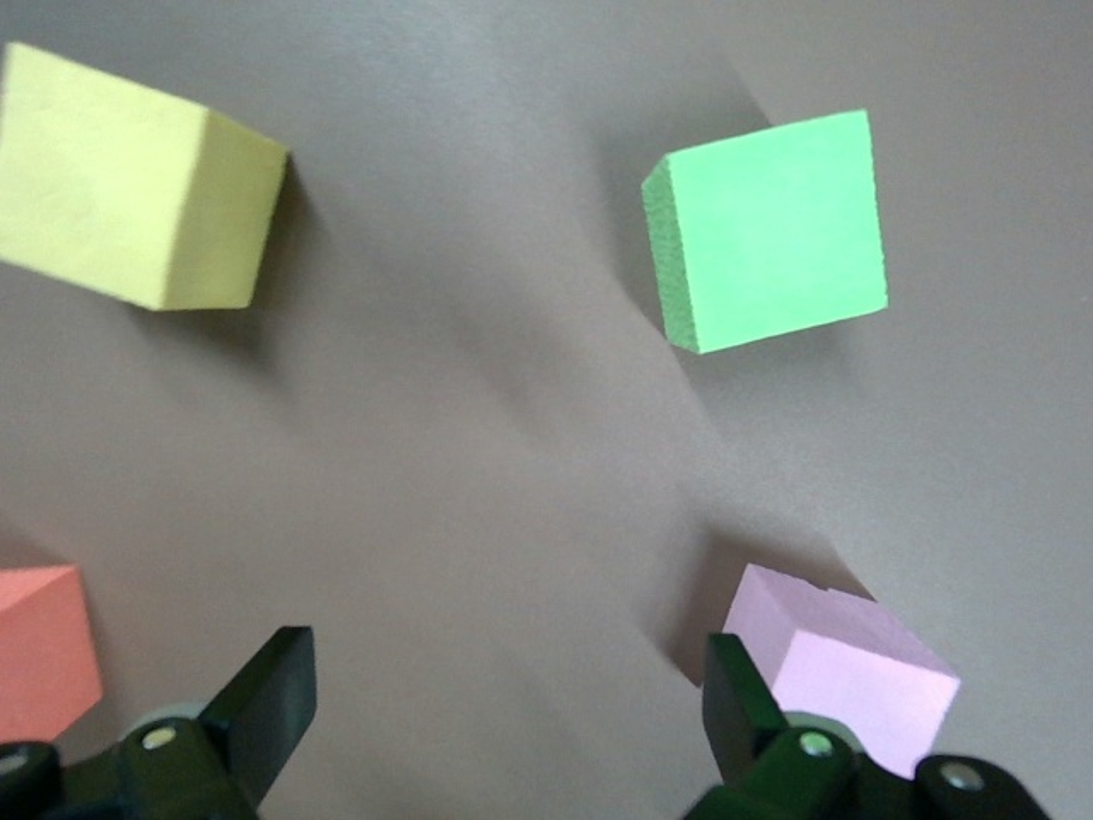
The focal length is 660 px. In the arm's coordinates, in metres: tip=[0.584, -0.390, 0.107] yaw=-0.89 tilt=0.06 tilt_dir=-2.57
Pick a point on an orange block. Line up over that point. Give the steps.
Orange block: pixel (35, 650)
Going straight down, the gripper lands at: (529, 526)
Gap right in the image: about -0.196 m
Gap up in the image: about -0.040 m
Image right, in the arm's axes = (cos(yaw), sin(yaw)) = (cos(-0.89), sin(-0.89)) = (0.629, -0.777)
Image up, in the arm's axes = (-sin(yaw), cos(yaw)) = (0.777, 0.629)
Move = gap right * image right + gap up * image up = -0.196 * (0.629, -0.777) + (-0.040) * (0.777, 0.629) = (-0.154, 0.127) m
Goal = tip + move = (0.584, -0.390) + (-0.154, 0.127) = (0.430, -0.263) m
Distance to move = sqrt((-0.154)^2 + 0.127^2) = 0.200 m
Lined up before the move (within 0.02 m)? 0.200 >= 0.02, so no
